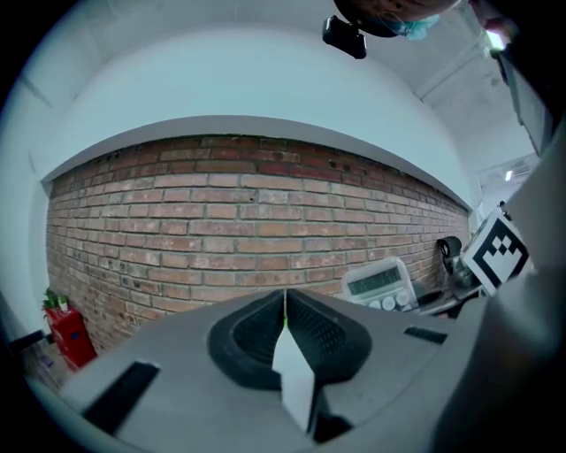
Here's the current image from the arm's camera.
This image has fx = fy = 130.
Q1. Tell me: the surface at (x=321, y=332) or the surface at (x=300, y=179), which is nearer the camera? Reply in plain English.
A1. Closer: the surface at (x=321, y=332)

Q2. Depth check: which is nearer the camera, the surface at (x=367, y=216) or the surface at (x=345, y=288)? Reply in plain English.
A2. The surface at (x=345, y=288) is closest.

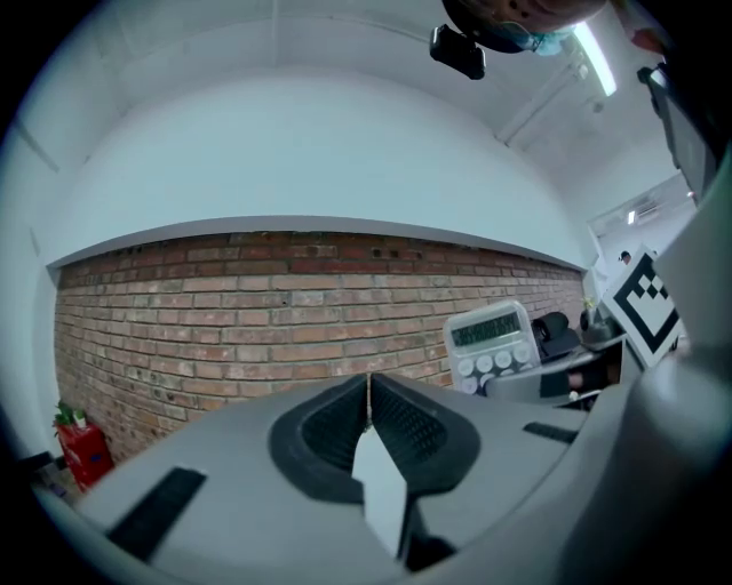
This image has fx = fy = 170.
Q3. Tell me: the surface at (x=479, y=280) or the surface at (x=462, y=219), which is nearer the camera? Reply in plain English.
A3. Closer: the surface at (x=462, y=219)

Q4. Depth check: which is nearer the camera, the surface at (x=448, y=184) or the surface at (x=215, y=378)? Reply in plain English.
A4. The surface at (x=215, y=378) is closest.

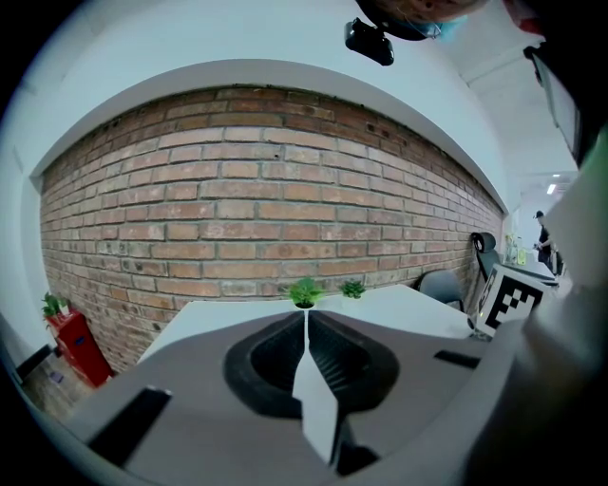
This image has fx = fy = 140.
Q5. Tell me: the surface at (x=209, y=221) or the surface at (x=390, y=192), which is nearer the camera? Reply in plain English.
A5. Closer: the surface at (x=209, y=221)

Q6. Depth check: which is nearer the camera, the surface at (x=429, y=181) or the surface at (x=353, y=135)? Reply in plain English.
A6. The surface at (x=353, y=135) is closest.

